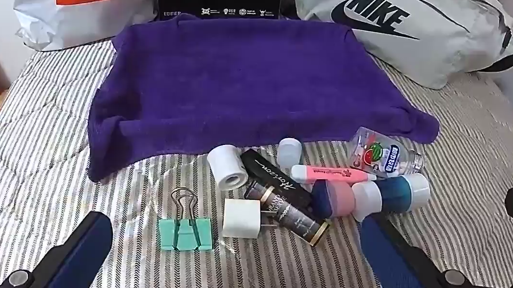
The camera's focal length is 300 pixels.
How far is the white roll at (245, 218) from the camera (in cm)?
17.8
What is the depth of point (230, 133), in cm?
24.1
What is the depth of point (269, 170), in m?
0.21
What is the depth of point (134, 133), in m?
0.22
